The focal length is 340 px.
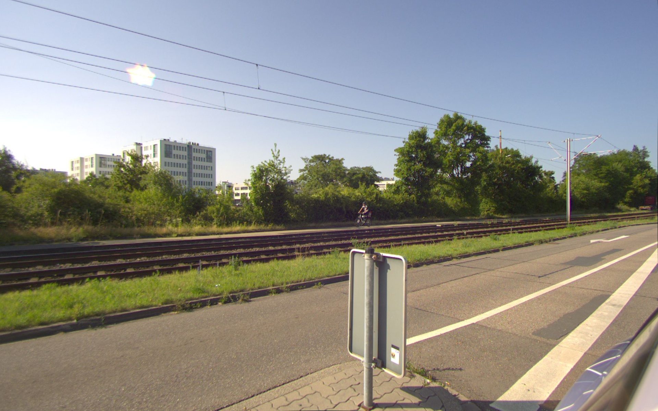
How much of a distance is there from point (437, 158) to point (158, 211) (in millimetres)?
25274

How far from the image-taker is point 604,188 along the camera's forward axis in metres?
64.7

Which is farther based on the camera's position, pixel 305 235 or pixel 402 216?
pixel 402 216

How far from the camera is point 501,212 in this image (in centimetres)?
4359

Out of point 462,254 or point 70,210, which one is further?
point 70,210

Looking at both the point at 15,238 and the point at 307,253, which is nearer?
the point at 307,253

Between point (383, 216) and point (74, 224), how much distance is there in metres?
22.7

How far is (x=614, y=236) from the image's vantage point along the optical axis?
644 inches

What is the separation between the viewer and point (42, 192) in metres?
18.5

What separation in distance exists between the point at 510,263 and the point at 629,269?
2427mm

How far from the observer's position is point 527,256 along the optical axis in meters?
10.4

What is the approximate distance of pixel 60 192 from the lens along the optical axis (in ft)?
59.6

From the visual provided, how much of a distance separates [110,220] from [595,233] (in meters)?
26.7

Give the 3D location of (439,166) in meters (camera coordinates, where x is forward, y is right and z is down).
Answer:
(33.92, 11.51, -3.34)

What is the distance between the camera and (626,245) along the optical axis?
12.4 m

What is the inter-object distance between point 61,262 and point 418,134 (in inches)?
1191

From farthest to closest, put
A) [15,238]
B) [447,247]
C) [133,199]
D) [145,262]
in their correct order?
[133,199], [15,238], [447,247], [145,262]

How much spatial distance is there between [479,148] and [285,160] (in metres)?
22.9

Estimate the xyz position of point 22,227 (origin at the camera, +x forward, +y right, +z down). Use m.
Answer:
(16.52, -14.67, 1.22)

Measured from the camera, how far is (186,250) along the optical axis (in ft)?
44.9

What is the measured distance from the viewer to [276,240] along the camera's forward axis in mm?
16162

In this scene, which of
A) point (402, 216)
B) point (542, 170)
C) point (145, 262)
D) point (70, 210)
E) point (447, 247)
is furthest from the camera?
point (542, 170)

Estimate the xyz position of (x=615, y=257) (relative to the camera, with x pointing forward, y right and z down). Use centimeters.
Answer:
(977, 836, 154)
